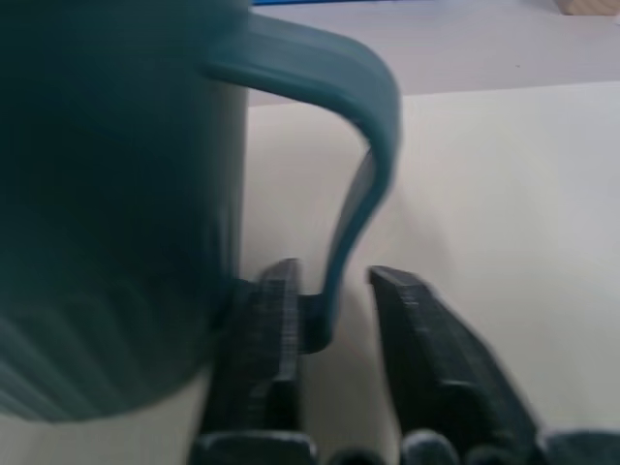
the spot at pixel (438, 225) z distance from camera (centimetres) = 13.3
depth order the spot at pixel (117, 425) vs the spot at pixel (478, 357) - farther = spot at pixel (117, 425)
viewer distance to the spot at pixel (405, 283) (centimetres) = 8.0
real distance the spot at pixel (405, 283) to the spot at pixel (117, 425) (centimetres) = 7.5
the spot at pixel (328, 332) range from camera (centimetres) = 8.6
depth to the spot at pixel (239, 310) (centimetres) = 7.1
the spot at pixel (326, 336) depth estimate (centimetres) = 8.6
3D dist the spot at pixel (328, 332) to the spot at pixel (239, 310) (centimetres) = 2.4
